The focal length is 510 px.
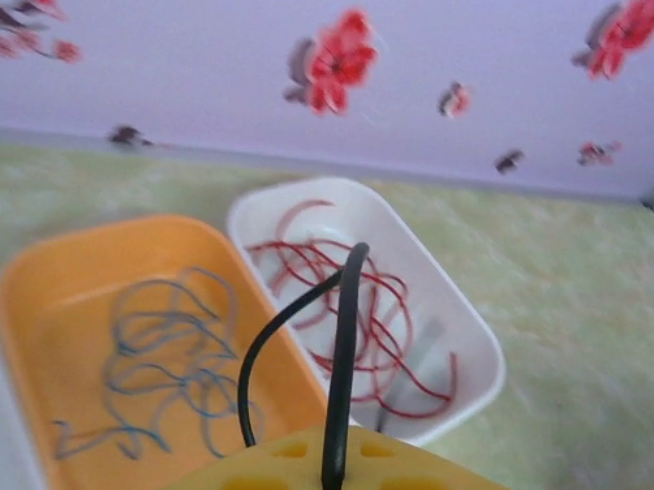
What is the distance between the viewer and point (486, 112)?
62.5 centimetres

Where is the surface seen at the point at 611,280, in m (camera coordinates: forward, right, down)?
(0.633, 0.355, 0.045)

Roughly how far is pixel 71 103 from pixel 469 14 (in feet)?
1.342

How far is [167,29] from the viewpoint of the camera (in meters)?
0.473

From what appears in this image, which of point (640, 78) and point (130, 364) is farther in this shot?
point (640, 78)

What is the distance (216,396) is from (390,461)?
32.6 centimetres

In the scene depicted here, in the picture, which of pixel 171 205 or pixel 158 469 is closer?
pixel 158 469

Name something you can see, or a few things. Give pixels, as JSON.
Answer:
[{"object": "blue-green cables", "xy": [164, 353]}]

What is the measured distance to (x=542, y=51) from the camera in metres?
0.575

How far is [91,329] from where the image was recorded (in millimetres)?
382

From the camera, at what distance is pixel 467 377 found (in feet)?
1.427

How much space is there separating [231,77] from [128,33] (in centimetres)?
10.3

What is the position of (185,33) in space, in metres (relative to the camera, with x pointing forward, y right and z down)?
(0.480, -0.132, -0.197)

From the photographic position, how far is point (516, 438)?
440mm

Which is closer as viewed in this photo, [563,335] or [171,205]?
[171,205]

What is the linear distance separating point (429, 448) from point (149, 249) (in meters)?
0.276

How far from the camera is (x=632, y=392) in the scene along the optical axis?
0.519 m

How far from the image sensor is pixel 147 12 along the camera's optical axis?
1.502 feet
